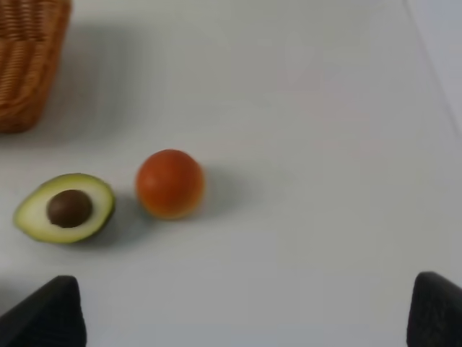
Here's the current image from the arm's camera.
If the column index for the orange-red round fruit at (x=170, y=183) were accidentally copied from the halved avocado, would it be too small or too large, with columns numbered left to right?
too small
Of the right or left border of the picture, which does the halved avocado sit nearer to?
left
